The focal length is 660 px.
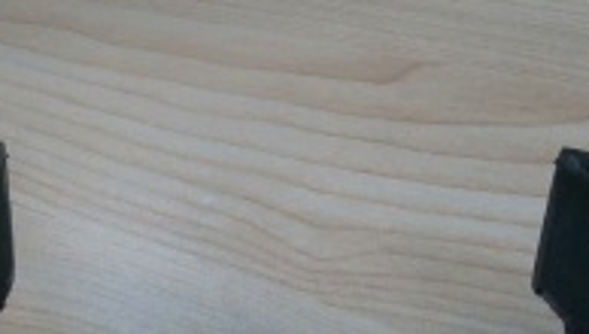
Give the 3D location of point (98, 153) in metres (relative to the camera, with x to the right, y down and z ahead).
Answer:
(-0.052, -0.004, 0.171)

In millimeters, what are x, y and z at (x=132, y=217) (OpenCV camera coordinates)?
(-39, 12, 156)

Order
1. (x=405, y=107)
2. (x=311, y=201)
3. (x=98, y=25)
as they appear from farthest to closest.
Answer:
(x=98, y=25) → (x=405, y=107) → (x=311, y=201)

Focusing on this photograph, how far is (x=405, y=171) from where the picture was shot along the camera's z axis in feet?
0.544

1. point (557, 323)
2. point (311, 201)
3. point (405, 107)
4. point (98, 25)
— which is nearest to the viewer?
point (557, 323)

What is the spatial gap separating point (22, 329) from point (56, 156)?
0.052m

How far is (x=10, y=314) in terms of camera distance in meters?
0.138

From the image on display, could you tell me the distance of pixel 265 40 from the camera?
0.204 m

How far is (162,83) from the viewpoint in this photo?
0.625 feet

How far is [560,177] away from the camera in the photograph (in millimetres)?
96

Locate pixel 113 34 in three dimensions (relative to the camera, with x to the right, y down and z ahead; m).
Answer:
(-0.059, -0.043, 0.208)

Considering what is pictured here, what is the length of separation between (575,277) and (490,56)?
114 millimetres

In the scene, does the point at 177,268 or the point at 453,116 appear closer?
the point at 177,268

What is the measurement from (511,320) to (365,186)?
0.144ft

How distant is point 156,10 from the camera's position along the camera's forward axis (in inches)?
8.52

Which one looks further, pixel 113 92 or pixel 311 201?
pixel 113 92

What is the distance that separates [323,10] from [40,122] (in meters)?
0.095

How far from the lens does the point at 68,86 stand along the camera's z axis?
19.0 centimetres

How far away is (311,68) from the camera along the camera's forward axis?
194 mm

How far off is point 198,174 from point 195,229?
17mm

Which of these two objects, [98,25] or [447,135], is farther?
[98,25]

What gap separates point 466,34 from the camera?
20.3cm

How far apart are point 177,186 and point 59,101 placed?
0.052 metres
